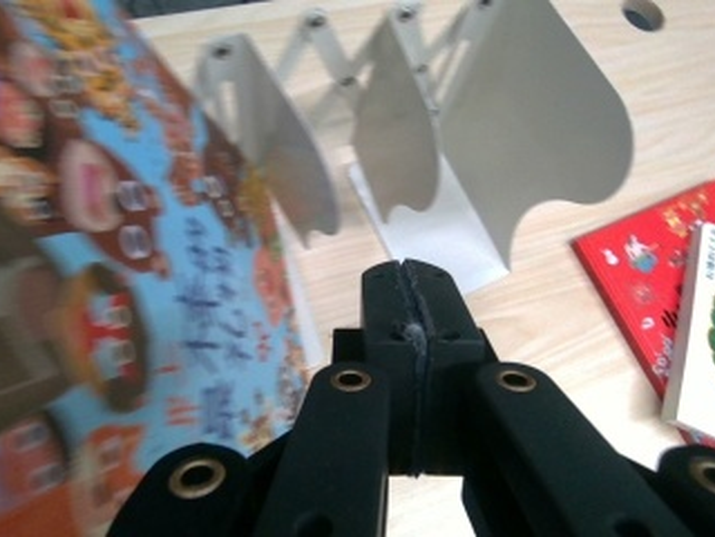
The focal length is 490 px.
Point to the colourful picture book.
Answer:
[99,280]

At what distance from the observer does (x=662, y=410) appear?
0.363 metres

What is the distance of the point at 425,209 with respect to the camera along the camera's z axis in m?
0.294

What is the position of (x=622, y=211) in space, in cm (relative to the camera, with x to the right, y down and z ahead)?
(23.6, -5.1, 42.9)

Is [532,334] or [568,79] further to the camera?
[532,334]

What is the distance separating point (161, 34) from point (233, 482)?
17.87 inches

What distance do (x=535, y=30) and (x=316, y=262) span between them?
210mm

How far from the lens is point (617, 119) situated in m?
0.248

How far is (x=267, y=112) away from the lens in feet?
0.885

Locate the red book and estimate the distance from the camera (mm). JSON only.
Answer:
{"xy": [658, 247], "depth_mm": 409}

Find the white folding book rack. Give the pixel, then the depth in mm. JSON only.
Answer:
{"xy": [465, 135], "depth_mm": 376}

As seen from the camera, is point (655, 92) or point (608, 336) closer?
point (608, 336)

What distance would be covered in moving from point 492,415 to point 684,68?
590 mm

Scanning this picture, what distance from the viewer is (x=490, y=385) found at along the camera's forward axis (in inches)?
2.81

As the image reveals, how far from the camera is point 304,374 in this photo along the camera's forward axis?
32.6 cm

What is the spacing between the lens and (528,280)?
39.3 centimetres

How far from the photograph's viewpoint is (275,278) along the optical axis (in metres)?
0.319

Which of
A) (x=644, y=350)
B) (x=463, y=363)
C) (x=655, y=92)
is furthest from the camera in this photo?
(x=655, y=92)

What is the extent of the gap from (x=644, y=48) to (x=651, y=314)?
298mm

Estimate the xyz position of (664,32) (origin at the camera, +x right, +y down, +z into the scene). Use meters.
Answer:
(0.330, -0.253, 0.515)
